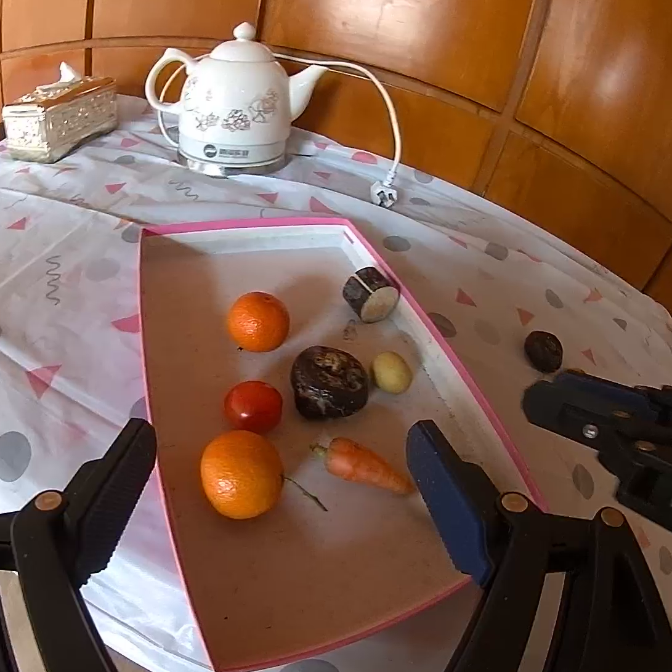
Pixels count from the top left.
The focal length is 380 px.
Q: The small yellow fruit at (392, 372) — how wide is it in reality?
A: Around 0.029 m
Q: The dark lumpy fruit at (330, 382) from the white electric kettle at (231, 103), distance?
A: Around 0.343 m
Q: Guess how far the carrot is from the lens.
A: Around 0.175 m
Q: Which is the more distant of the silver tissue box and the pink-rimmed tray?
A: The silver tissue box
